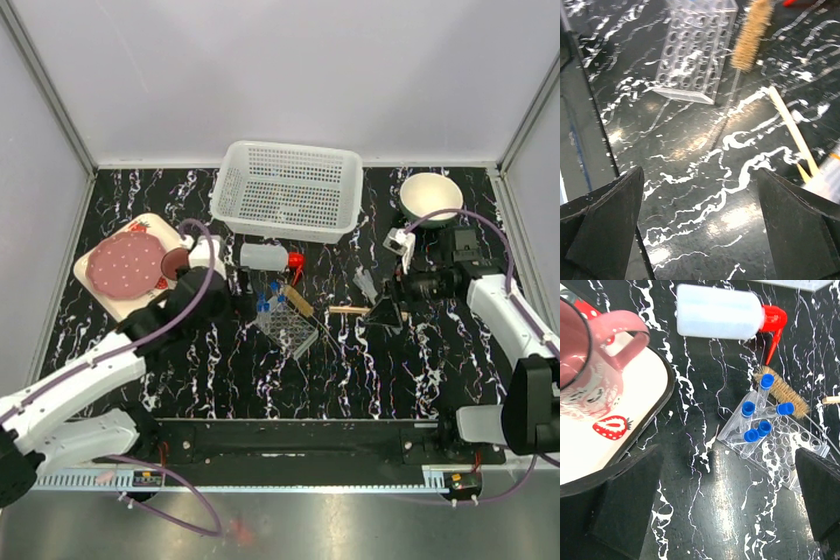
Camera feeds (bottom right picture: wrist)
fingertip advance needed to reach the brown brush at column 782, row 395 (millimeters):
154
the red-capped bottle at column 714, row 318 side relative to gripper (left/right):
left
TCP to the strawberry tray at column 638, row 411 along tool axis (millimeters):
108
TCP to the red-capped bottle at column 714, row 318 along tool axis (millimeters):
194
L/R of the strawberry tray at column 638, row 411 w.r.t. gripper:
left
